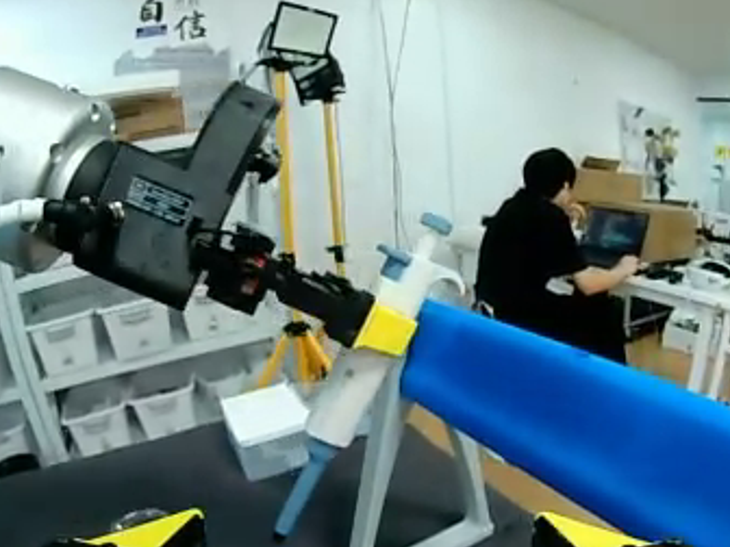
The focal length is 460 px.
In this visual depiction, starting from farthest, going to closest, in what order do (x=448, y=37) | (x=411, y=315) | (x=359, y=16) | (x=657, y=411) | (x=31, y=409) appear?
(x=448, y=37) → (x=359, y=16) → (x=31, y=409) → (x=411, y=315) → (x=657, y=411)

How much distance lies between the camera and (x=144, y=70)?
1.947m

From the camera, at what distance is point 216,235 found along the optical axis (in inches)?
7.89

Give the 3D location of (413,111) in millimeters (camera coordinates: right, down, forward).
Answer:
(287, -991, 2660)

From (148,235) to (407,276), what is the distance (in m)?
0.139

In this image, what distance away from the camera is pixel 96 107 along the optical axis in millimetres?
192

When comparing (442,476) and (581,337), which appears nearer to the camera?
(442,476)

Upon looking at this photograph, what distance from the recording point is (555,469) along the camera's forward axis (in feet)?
0.630

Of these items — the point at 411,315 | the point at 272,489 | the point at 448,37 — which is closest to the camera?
the point at 411,315

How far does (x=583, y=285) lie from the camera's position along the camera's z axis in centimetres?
150.3

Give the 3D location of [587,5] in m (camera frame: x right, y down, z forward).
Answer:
(1.764, -2.306, 2.989)

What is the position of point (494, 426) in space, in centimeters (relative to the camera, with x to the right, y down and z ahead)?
(7.1, 8.2, 23.3)

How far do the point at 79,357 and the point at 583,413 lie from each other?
1861 millimetres

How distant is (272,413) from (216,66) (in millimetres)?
2091

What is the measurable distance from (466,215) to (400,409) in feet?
8.951

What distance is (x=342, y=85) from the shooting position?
1.879m

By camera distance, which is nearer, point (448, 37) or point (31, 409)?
point (31, 409)

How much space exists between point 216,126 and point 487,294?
1571 millimetres

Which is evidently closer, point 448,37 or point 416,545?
point 416,545

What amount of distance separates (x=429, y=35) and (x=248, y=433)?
2.782 meters

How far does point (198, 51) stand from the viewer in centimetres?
205.6

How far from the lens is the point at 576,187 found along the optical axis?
9.940 feet

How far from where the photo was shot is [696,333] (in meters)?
2.530
